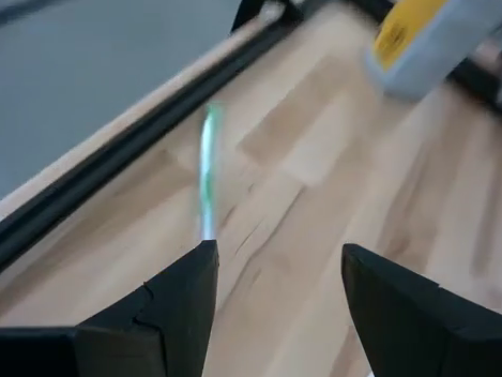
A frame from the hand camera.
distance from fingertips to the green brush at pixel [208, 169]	20 cm.
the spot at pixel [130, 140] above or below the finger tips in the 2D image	Above.
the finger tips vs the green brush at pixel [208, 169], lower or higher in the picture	Lower.
